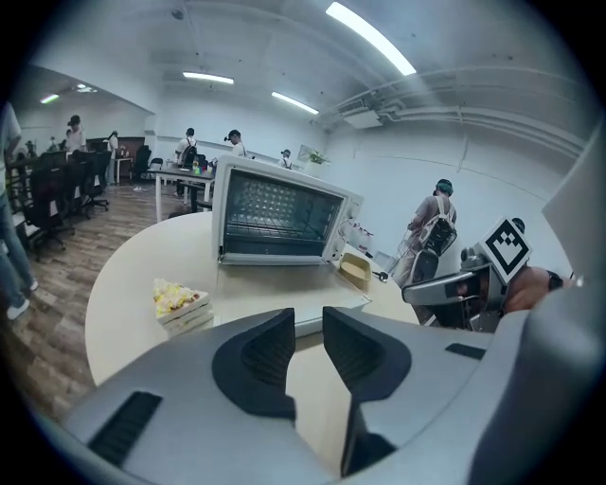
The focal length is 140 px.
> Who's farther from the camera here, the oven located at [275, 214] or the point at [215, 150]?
the point at [215, 150]
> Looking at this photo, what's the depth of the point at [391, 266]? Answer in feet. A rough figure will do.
approximately 7 ft
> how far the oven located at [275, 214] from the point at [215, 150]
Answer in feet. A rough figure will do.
approximately 14 ft
